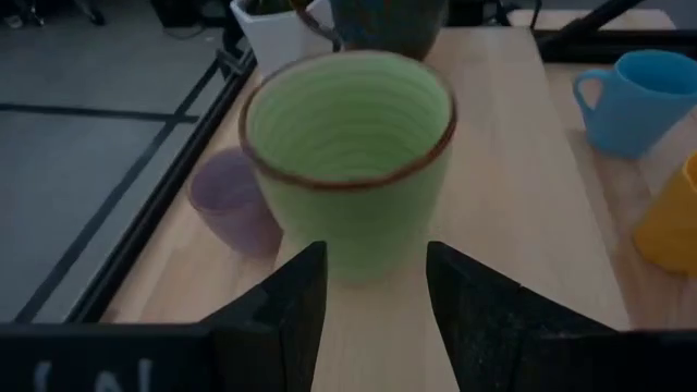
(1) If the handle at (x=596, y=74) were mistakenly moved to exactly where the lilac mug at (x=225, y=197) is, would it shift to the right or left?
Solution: Left
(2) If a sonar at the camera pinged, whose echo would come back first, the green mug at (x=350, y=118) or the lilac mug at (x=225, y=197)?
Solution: The green mug
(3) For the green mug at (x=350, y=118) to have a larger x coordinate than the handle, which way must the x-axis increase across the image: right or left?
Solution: Left
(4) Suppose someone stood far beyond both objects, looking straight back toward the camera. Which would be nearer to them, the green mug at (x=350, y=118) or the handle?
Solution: The handle
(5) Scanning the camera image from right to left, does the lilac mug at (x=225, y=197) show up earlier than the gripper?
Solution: No
